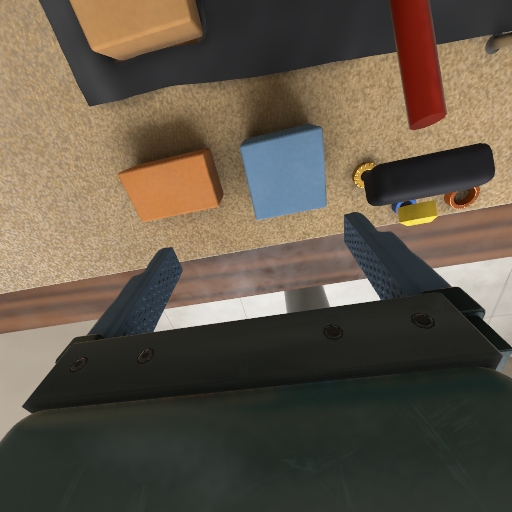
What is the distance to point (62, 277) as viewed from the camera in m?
0.389

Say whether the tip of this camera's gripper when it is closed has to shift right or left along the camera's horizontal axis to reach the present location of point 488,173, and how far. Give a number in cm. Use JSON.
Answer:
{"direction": "right", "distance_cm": 11.7}

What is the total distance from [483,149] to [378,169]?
50 mm

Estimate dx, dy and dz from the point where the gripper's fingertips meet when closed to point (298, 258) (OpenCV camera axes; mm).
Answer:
(67, 12, 218)

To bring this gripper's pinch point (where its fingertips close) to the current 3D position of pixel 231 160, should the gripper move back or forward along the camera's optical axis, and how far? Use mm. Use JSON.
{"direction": "forward", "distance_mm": 134}

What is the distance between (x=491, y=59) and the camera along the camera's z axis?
0.761 ft

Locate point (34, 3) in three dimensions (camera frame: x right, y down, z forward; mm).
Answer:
(-207, -236, 217)

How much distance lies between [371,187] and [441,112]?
0.044 m

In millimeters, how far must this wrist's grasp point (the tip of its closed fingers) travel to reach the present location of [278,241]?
196

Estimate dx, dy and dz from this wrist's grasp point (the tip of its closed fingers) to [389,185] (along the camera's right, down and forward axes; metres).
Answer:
(0.070, -0.030, -0.030)

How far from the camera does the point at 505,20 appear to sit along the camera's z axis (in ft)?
0.707

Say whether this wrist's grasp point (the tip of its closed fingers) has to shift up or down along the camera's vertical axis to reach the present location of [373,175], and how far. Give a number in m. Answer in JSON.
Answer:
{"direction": "up", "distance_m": 0.036}

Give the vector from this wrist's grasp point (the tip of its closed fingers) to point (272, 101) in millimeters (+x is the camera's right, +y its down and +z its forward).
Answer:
(17, -161, 101)

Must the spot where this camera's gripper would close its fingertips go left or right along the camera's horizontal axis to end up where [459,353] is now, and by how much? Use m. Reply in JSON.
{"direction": "right", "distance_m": 0.040}

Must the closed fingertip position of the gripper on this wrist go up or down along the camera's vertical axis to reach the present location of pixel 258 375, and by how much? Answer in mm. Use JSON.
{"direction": "down", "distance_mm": 35}

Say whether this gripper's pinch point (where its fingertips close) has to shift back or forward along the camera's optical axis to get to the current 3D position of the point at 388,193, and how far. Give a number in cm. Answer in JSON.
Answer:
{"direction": "back", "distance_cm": 2.9}

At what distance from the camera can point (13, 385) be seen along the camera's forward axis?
1.019 metres

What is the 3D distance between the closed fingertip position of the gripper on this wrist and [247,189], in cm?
17.3

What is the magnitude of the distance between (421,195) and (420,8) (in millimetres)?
88

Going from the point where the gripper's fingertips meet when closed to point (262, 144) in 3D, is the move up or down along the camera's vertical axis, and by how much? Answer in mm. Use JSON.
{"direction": "up", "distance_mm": 99}
